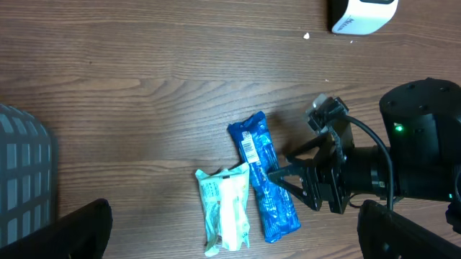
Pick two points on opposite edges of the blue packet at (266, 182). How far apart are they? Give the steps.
Physical size ≈ 18.5 cm
Edges: (245, 120), (284, 234)
Size in the image = √((284 − 245)² + (234 − 120)²) = 120 px
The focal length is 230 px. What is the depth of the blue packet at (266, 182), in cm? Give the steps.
Distance = focal length × physical size / size in the image = 230 × 18.5 / 120 = 35.5 cm
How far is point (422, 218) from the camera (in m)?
0.436
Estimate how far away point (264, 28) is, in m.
0.393
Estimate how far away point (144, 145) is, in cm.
34.8
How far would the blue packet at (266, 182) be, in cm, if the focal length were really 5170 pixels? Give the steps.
Distance = focal length × physical size / size in the image = 5170 × 18.5 / 120 = 797.0 cm
